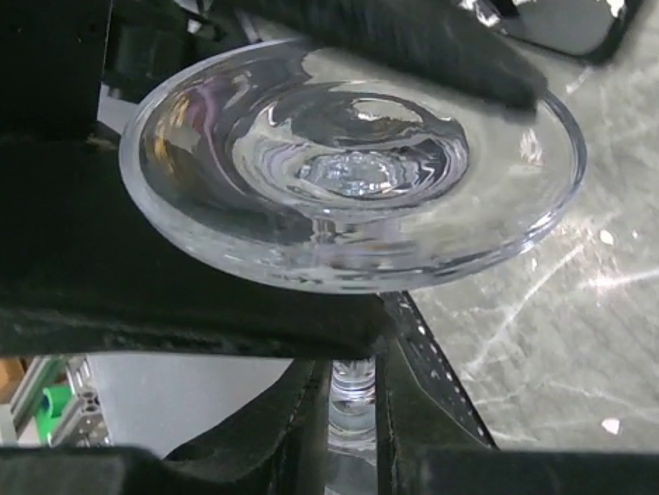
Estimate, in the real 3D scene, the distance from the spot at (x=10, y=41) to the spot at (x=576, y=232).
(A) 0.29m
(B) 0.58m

A

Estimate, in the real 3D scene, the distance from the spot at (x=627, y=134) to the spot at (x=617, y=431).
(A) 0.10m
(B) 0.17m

B

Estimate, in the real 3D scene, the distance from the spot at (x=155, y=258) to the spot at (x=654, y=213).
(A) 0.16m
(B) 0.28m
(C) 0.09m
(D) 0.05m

B

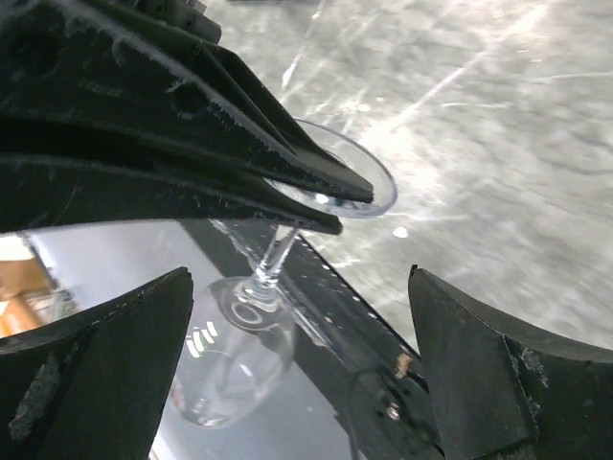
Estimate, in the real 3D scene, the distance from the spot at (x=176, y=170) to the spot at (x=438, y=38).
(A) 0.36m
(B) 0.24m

B

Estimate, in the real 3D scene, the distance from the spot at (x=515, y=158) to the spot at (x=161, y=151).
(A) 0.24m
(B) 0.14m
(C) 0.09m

A

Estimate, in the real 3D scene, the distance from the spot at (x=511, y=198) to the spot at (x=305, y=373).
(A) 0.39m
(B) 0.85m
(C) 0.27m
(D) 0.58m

C

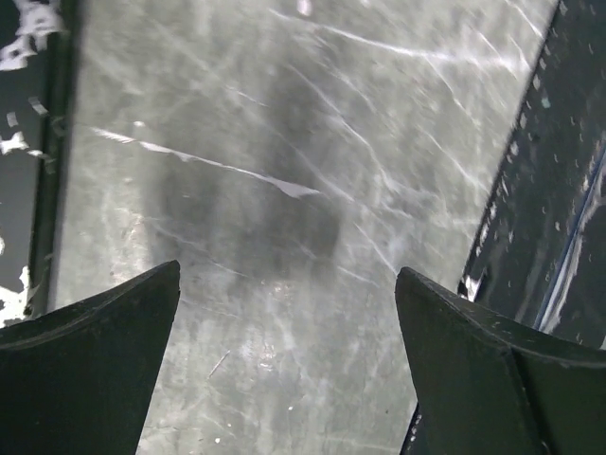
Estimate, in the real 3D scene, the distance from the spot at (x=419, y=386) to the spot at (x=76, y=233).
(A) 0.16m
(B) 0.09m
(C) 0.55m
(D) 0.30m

A

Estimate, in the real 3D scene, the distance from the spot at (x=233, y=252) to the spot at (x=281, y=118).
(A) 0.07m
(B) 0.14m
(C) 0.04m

A

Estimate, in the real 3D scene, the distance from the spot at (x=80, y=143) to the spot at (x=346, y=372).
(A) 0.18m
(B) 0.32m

A

